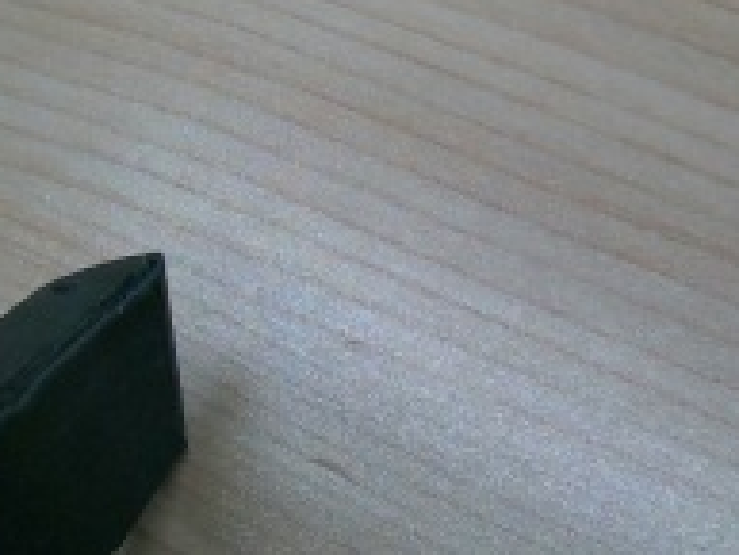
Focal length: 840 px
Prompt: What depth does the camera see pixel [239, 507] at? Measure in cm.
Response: The camera is separated from pixel [239, 507] by 9.8 cm.

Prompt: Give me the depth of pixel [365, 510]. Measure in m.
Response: Pixel [365, 510] has a depth from the camera of 0.096 m.

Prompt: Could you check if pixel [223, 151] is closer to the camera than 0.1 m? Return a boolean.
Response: false

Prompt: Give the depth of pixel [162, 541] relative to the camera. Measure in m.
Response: Pixel [162, 541] is at a depth of 0.098 m.

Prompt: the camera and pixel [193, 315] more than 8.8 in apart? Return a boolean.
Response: false

